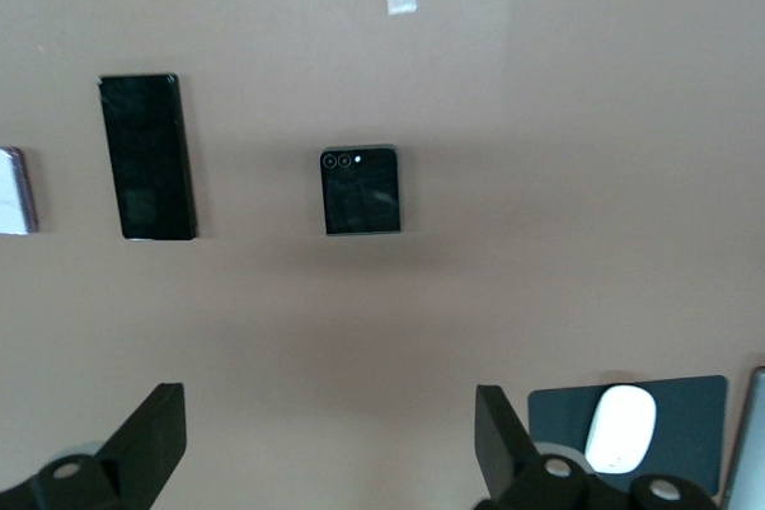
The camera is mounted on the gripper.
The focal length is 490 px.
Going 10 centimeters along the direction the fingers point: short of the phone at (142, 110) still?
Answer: yes
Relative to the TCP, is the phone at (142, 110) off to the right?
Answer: no
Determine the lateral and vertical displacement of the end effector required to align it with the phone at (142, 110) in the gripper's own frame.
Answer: 19.3 centimeters to the left, then 12.9 centimeters up
